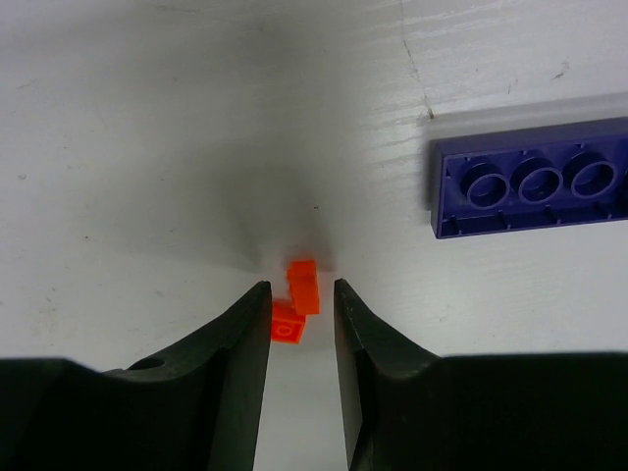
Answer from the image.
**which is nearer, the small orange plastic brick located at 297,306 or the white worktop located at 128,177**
The closer one is the white worktop.

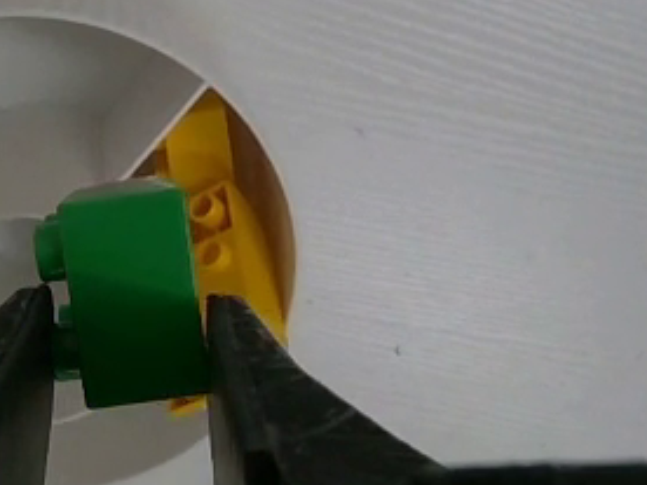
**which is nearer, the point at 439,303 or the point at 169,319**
The closer one is the point at 169,319.

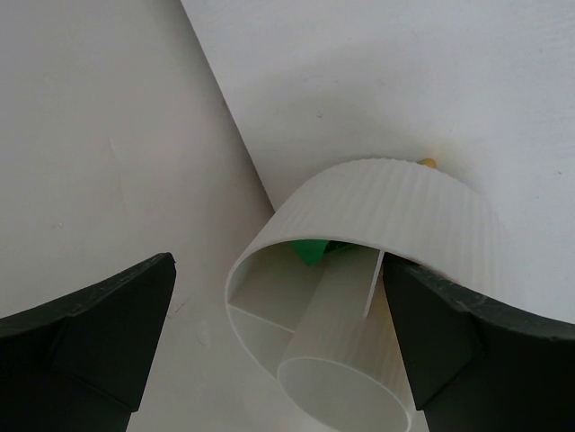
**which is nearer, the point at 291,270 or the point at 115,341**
The closer one is the point at 115,341.

